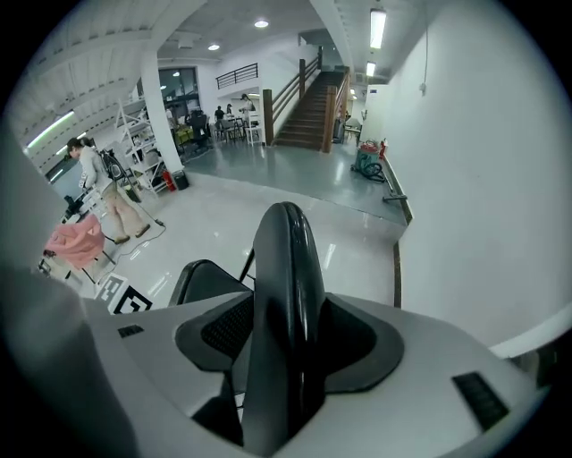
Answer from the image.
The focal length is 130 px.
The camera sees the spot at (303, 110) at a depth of 314.2 cm.
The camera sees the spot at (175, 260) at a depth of 110.4 cm.
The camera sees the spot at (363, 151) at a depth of 162.8 cm.
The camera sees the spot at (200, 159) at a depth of 255.4 cm.
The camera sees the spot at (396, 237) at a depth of 111.8 cm.
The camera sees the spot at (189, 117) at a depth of 246.0 cm.
